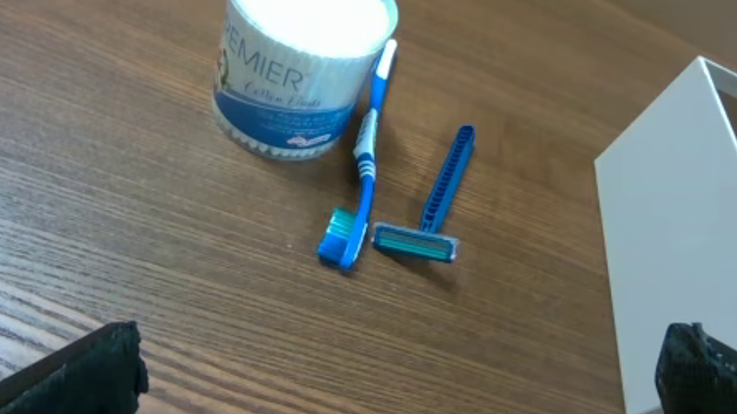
To keep clear of the round white-lidded jar, which way should the gripper head, left or right, from the camera's view? right
In a left-right flipped copy of this image, is the round white-lidded jar to the right or left of the gripper? right
